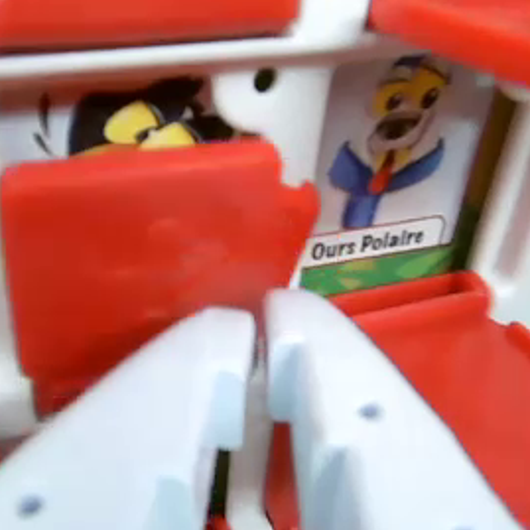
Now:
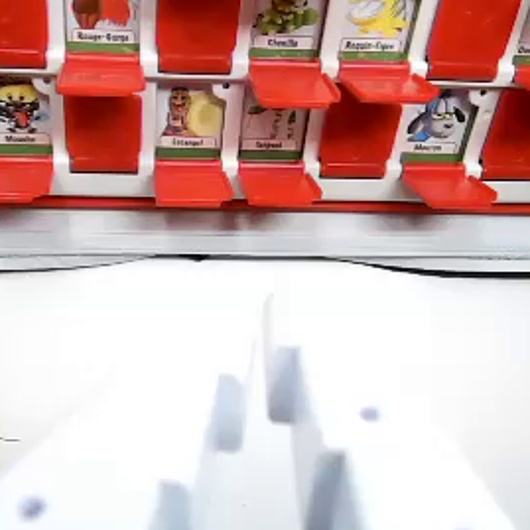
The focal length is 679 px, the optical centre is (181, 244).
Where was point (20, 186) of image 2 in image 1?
out of view
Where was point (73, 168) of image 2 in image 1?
out of view
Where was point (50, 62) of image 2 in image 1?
out of view
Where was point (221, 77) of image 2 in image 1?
out of view
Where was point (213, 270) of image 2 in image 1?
out of view
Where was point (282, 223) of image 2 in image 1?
out of view
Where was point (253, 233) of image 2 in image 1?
out of view
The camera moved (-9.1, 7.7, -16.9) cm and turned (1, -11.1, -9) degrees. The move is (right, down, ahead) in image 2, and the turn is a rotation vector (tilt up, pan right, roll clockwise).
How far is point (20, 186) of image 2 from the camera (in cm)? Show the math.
In image 1: out of view, so can't triangulate
Depth by eye ≈ 24.2 cm
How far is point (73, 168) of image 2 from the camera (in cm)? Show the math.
In image 1: out of view, so can't triangulate
Depth by eye ≈ 25.7 cm
